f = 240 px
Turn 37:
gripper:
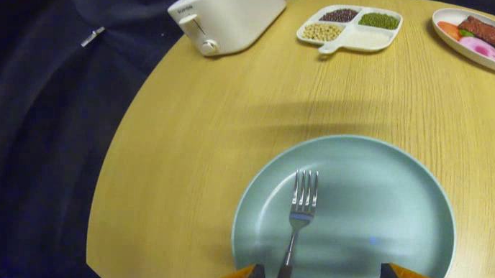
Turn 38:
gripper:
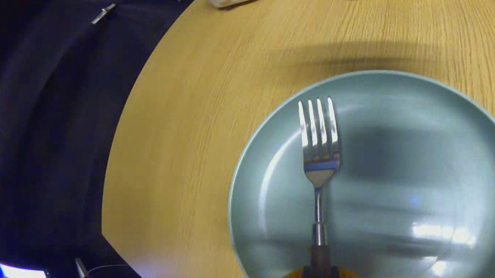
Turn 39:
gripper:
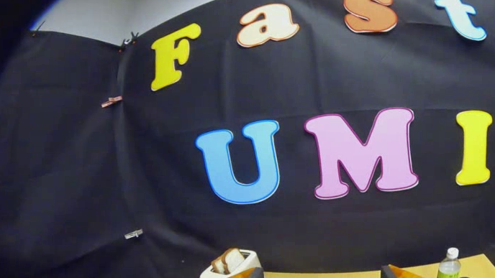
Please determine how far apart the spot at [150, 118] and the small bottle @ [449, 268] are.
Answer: The estimated distance from the small bottle @ [449, 268] to the spot at [150, 118] is 1249 millimetres.
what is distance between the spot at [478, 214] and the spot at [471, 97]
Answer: Taking depth into account, the spot at [478, 214] and the spot at [471, 97] are 513 millimetres apart.
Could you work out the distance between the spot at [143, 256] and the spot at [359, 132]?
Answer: A straight line from the spot at [143, 256] to the spot at [359, 132] would be 1142 millimetres long.
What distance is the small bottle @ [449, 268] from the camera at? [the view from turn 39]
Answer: Measured from the camera, the small bottle @ [449, 268] is 321 millimetres away.
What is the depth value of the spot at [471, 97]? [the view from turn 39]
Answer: The depth at the spot at [471, 97] is 537 millimetres.
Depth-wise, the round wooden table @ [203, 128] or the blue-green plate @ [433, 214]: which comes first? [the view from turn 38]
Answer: In the depth comparison of the round wooden table @ [203, 128] and the blue-green plate @ [433, 214], the closer one is the blue-green plate.
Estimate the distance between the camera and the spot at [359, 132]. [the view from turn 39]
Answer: The distance between the lens and the spot at [359, 132] is 688 millimetres.
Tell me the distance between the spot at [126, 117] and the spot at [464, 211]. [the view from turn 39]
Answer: The actual distance between the spot at [126, 117] and the spot at [464, 211] is close to 1549 millimetres.
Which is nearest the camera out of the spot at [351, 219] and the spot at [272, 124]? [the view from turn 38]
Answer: Depth-wise, of the spot at [351, 219] and the spot at [272, 124], the nearer is the spot at [351, 219].
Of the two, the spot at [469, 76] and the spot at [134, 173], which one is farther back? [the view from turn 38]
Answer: Depth comparison of the spot at [469, 76] and the spot at [134, 173]: the farther is the spot at [134, 173].
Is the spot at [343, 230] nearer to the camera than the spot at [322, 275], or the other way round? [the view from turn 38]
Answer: Looking at the spot at [322, 275] and the spot at [343, 230], what sits nearer the lens is the spot at [322, 275].
